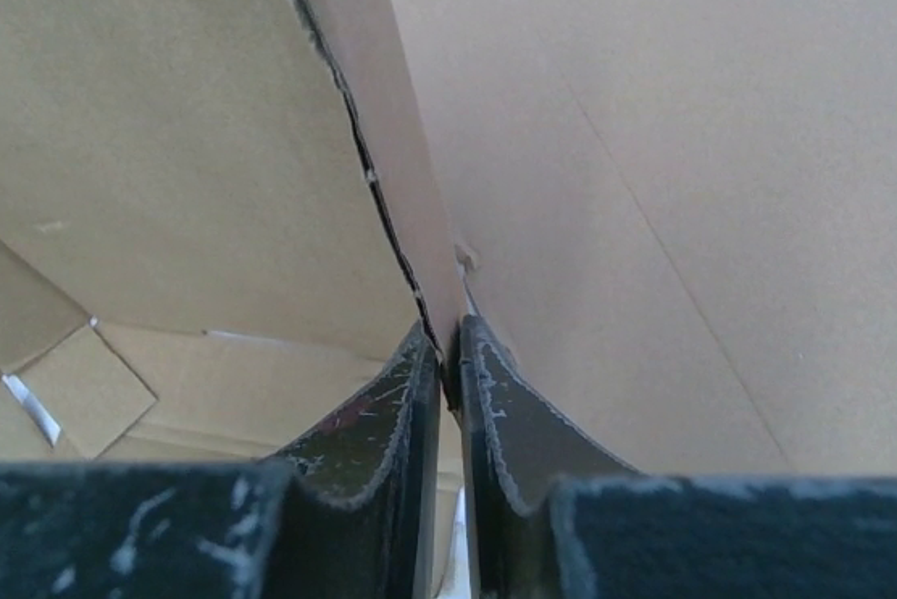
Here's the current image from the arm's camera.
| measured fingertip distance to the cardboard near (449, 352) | 1.0 inches |
